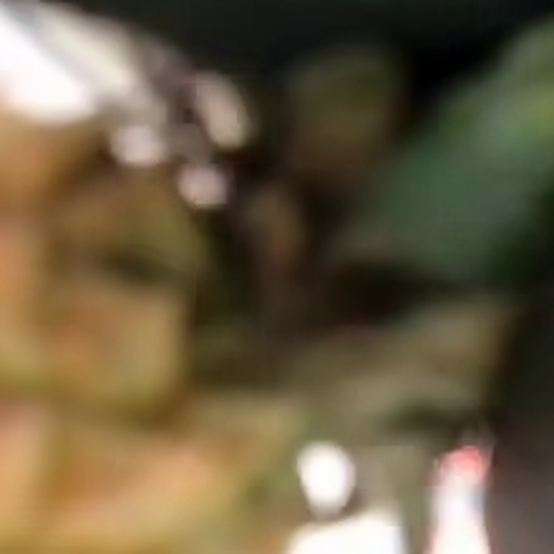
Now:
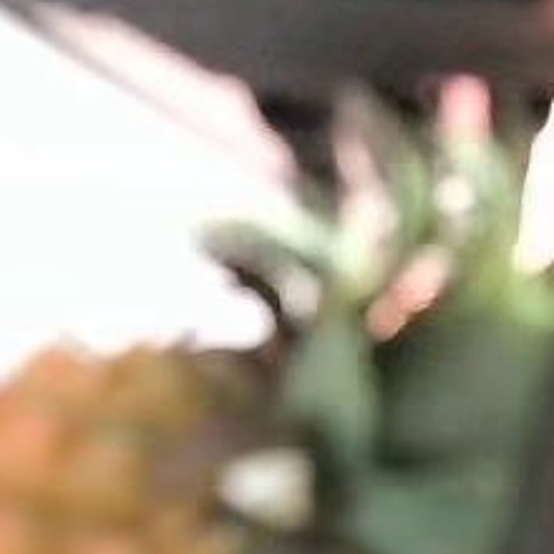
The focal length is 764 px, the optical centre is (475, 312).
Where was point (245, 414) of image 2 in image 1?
moved
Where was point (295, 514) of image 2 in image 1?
moved
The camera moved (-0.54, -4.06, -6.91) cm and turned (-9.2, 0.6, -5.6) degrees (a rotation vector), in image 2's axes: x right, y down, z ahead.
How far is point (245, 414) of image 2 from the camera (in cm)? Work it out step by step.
In image 1: it moved, so can't triangulate
Depth by eye ≈ 9.2 cm
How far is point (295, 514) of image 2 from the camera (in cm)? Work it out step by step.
In image 1: it moved, so can't triangulate
Depth by eye ≈ 9.5 cm
